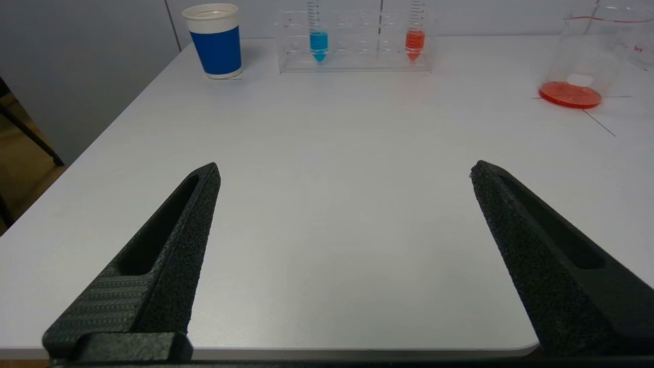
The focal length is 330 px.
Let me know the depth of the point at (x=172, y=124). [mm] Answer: Somewhere near 414 millimeters.
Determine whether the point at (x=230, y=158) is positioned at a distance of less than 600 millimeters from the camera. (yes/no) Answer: Yes.
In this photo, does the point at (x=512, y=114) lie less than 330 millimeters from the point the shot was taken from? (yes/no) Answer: No.
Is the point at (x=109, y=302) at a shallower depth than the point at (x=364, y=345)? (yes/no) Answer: Yes.
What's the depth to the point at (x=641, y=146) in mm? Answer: Around 355 millimeters.
